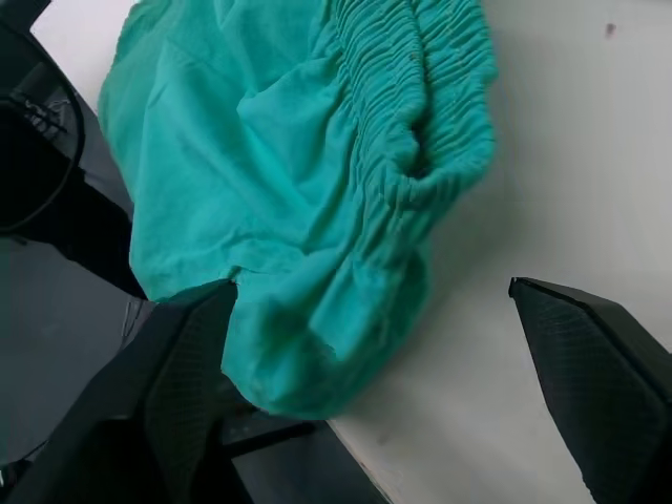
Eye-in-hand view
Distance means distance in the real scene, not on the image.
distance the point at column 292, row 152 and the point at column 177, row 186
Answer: Roughly 5.1 cm
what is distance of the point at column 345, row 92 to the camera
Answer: Roughly 13.0 cm
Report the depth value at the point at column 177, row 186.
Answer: Roughly 16.1 cm
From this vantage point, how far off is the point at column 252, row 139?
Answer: Roughly 15.5 cm
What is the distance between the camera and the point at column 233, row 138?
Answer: Roughly 15.6 cm
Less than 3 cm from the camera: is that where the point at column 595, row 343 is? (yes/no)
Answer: No
